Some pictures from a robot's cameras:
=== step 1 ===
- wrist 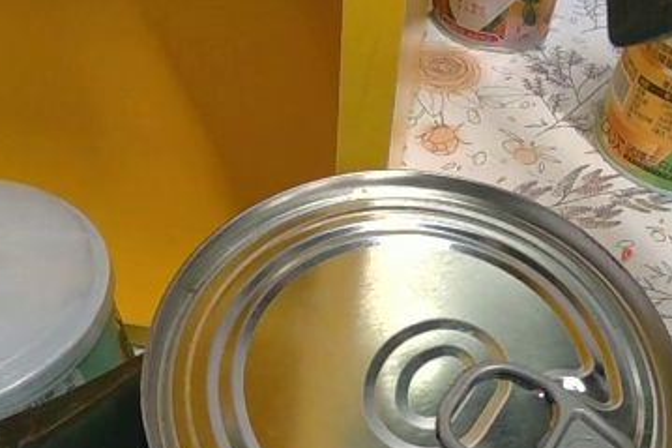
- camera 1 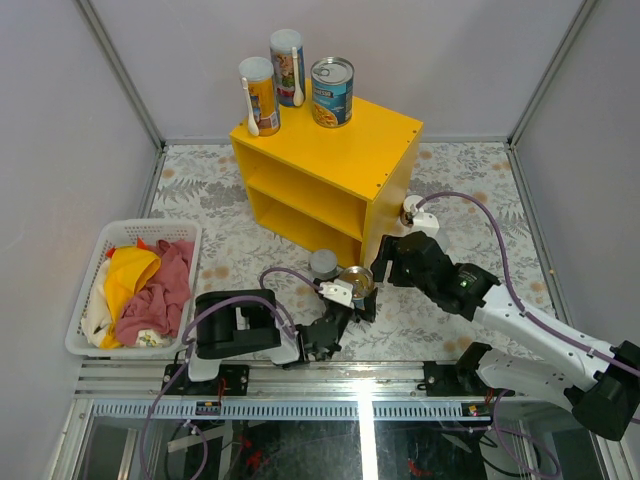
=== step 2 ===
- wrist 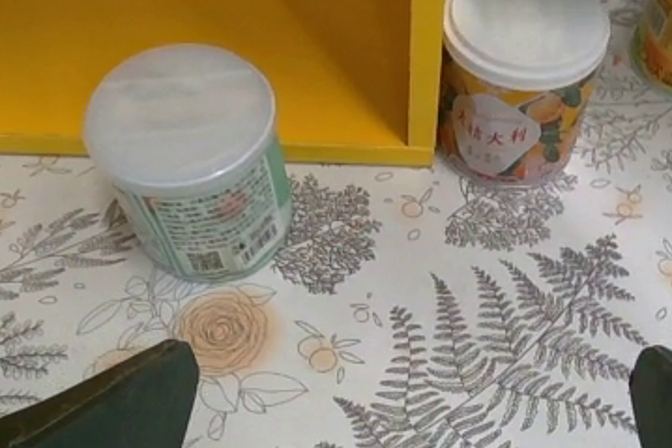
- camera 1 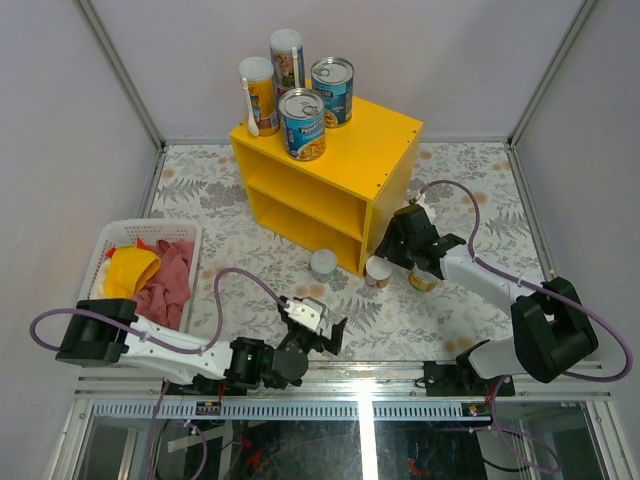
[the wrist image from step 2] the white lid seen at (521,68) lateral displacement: right: 4.1 centimetres
